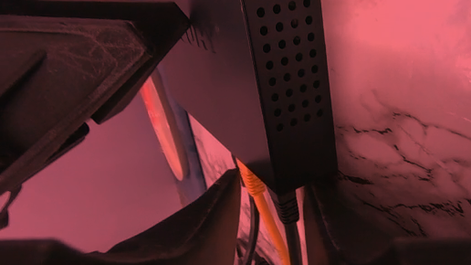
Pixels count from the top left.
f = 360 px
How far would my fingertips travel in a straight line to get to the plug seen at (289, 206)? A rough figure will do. 15 mm
